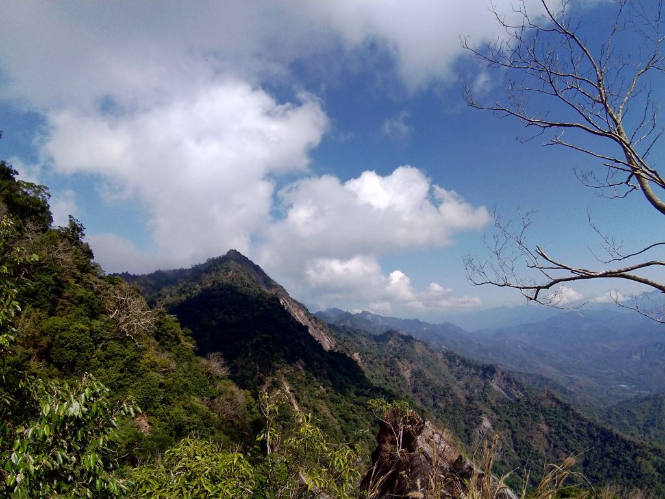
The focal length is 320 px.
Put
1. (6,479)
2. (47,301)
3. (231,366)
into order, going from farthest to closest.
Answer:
(231,366)
(47,301)
(6,479)

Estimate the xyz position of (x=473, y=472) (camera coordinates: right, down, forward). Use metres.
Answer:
(1.08, 1.71, 2.46)

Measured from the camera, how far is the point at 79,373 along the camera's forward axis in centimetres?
1933

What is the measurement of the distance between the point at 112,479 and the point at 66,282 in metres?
25.9

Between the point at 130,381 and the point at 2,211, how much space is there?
561 inches

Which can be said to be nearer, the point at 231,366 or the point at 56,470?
the point at 56,470

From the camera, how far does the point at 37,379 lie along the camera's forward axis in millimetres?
4648

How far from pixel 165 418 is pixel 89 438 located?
850 inches

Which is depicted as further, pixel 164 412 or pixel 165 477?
pixel 164 412

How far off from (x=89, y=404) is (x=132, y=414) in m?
0.65

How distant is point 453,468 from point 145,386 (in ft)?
81.7

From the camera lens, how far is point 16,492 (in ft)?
10.6

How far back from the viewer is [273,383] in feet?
194

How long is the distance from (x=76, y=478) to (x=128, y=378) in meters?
21.4

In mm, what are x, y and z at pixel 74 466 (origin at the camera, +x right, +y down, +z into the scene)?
(-3212, 2695, 3980)

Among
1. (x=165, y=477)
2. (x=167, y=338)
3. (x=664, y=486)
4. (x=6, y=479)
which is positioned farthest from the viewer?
(x=664, y=486)

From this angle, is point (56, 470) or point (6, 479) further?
point (56, 470)

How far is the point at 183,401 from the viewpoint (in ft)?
81.1

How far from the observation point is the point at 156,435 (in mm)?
19812

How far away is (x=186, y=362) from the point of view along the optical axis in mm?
31438

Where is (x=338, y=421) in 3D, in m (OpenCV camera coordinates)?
(1.02, 31.80, 59.22)

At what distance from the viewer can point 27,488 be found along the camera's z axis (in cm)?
339

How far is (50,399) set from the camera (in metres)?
3.87
